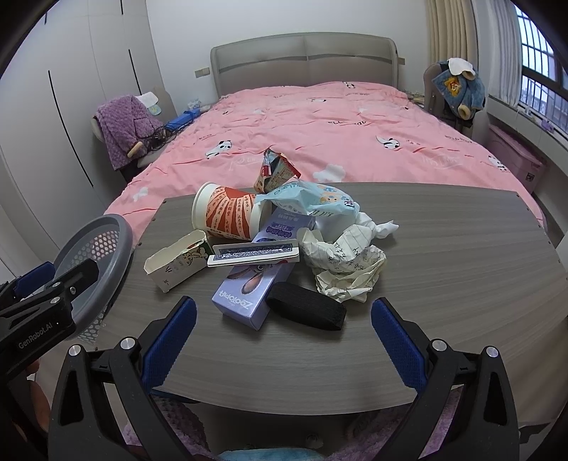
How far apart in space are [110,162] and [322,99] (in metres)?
1.58

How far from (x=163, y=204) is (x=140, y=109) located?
1.29 metres

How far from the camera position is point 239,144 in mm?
682

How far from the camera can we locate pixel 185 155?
72.6 cm

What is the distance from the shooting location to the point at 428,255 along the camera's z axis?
22.1 centimetres

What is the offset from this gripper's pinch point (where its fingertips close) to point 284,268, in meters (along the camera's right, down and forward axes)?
(-0.001, -0.006, 0.083)

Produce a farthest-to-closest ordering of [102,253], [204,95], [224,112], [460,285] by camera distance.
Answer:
1. [204,95]
2. [224,112]
3. [102,253]
4. [460,285]

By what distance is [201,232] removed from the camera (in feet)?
0.79

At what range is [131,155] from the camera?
103.0 centimetres

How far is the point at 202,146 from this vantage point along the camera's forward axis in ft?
2.43

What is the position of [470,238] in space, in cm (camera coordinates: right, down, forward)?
(26.3, 0.1, 22.5)

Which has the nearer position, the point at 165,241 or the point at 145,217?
the point at 165,241

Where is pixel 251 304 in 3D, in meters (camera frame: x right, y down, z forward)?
(-0.028, 0.056, 0.178)

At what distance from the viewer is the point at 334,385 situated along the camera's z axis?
147 mm

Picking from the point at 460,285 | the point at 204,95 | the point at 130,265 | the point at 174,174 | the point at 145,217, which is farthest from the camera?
the point at 204,95

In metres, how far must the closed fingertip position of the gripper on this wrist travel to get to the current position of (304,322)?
0.07

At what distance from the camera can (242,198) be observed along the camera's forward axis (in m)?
0.24

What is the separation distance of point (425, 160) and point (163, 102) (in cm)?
205.1

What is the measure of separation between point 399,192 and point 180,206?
0.37 m

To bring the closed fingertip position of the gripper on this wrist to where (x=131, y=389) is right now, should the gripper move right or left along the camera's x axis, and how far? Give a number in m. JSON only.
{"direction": "left", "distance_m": 0.047}

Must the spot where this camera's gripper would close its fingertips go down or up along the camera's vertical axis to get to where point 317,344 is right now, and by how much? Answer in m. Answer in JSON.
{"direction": "down", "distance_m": 0.059}

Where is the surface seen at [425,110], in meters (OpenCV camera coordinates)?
(1.154, -1.047, 1.283)

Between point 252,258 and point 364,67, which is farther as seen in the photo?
point 364,67

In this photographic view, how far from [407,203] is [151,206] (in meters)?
0.58

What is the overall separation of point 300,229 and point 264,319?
0.10m

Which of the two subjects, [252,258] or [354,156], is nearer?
[252,258]

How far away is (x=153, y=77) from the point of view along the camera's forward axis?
5.067 feet
